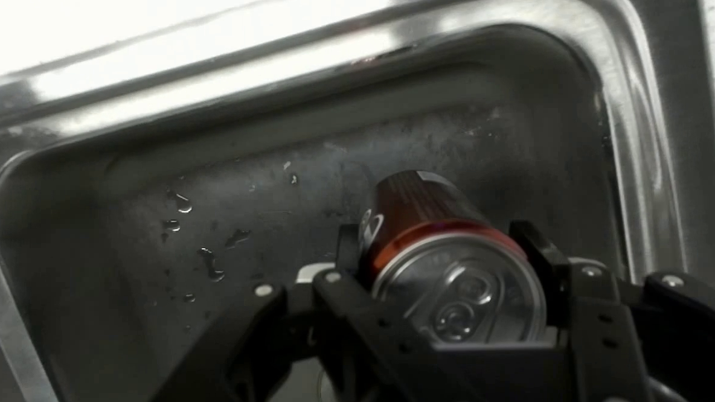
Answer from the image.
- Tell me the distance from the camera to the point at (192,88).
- 22.1 cm
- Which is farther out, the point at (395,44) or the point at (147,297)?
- the point at (147,297)
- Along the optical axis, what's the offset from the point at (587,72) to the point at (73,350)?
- 7.0 cm
